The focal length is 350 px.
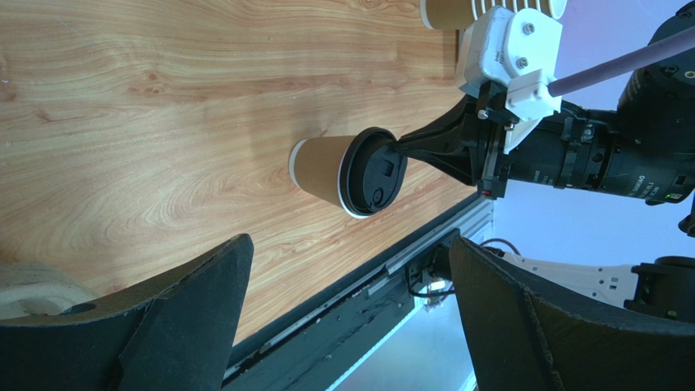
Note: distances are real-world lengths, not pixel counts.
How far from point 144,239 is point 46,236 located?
65mm

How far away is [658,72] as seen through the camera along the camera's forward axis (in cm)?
16.7

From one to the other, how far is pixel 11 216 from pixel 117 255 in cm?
7.2

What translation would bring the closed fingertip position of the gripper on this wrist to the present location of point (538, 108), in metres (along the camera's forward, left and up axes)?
(0.023, -0.093, 0.063)

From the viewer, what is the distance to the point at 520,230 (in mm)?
902

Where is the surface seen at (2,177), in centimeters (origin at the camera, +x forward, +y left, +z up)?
(22.6, 22.7, 1.4)

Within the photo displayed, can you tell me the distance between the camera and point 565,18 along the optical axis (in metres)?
0.70

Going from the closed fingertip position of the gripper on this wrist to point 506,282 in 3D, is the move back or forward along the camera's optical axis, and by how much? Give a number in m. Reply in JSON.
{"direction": "back", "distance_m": 0.056}

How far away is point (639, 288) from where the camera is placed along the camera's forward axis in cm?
41.5

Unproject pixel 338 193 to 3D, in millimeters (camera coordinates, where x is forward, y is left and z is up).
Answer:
(334, 14, 5)

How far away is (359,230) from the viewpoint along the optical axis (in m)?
0.52

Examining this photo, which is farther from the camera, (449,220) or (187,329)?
(449,220)

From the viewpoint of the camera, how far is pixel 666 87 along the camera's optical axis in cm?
16.7

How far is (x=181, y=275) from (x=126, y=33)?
0.25m

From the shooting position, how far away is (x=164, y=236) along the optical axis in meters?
0.31

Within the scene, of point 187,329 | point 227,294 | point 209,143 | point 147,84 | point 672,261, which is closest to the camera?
point 187,329

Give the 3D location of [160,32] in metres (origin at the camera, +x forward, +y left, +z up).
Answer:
(0.280, 0.155, 0.134)

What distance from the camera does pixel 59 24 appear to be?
235 millimetres

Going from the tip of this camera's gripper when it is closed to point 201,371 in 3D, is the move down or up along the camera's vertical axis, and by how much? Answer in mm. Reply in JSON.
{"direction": "down", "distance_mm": 31}

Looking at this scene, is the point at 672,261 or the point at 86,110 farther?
the point at 672,261

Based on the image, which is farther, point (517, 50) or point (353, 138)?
point (353, 138)

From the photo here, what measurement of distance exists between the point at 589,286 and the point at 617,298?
34 mm

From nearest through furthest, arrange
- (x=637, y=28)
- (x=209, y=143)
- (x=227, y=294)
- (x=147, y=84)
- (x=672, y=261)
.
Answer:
(x=227, y=294), (x=147, y=84), (x=209, y=143), (x=672, y=261), (x=637, y=28)

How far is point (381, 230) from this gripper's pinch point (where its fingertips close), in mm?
415

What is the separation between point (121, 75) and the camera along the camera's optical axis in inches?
10.44

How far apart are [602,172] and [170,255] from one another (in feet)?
1.14

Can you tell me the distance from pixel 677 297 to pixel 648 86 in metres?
0.33
